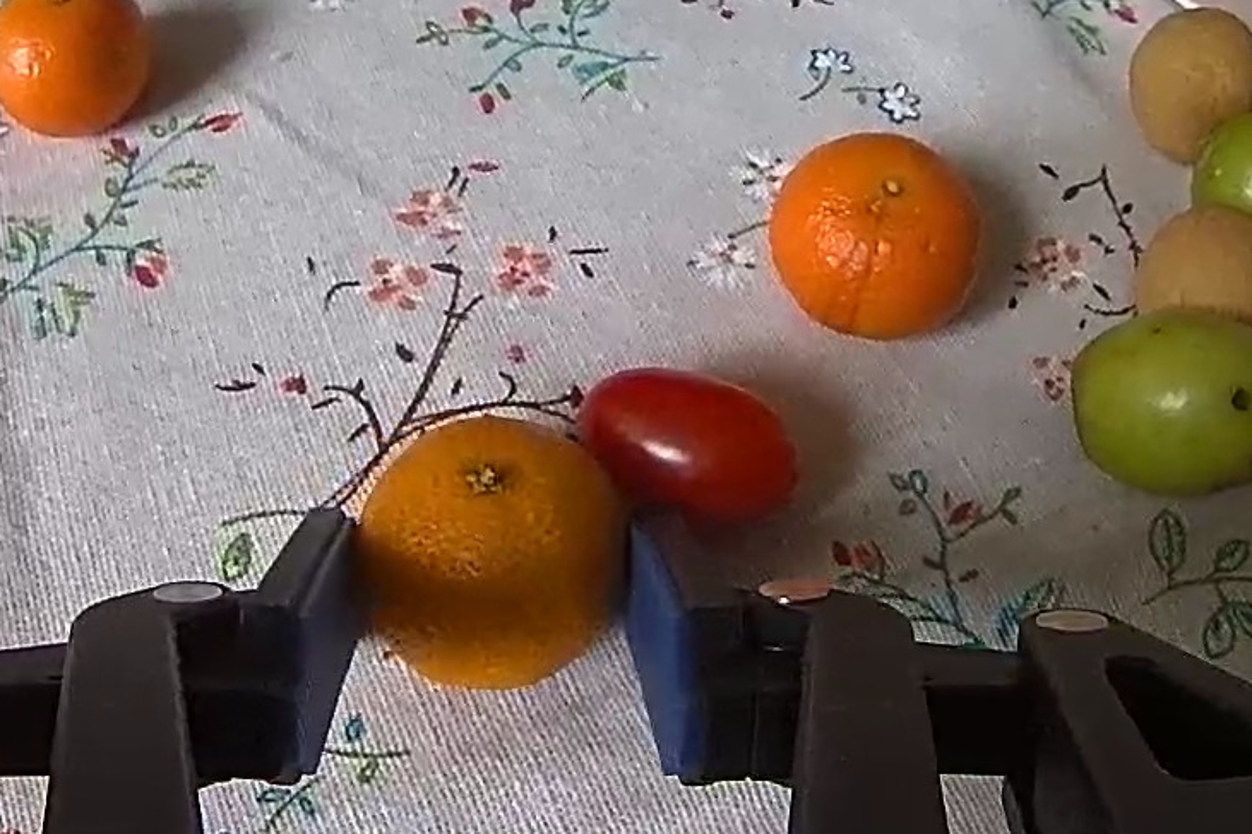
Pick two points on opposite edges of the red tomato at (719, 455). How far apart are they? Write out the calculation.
True span ≈ 3.1 cm
Opposite edges: (577, 413), (797, 479)
Apparent span = √((797 − 577)² + (479 − 413)²) = 230 px
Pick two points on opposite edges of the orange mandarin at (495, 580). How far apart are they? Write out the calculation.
True span ≈ 3.2 cm
Opposite edges: (487, 415), (501, 690)
Apparent span = √((501 − 487)² + (690 − 415)²) = 275 px
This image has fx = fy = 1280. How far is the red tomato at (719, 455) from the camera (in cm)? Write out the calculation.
Distance = focal length × true span ÷ apparent span = 1280 × 3.1 ÷ 230 = 17.3 cm
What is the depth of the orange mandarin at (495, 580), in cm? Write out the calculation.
Distance = focal length × true span ÷ apparent span = 1280 × 3.2 ÷ 275 = 14.9 cm
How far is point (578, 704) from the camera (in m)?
0.158
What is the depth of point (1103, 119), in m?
0.226
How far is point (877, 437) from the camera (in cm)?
18.5
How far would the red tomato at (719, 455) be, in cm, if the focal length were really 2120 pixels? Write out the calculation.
Distance = focal length × true span ÷ apparent span = 2120 × 3.1 ÷ 230 = 28.6 cm
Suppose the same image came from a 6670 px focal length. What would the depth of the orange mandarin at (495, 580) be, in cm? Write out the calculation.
Distance = focal length × true span ÷ apparent span = 6670 × 3.2 ÷ 275 = 77.6 cm
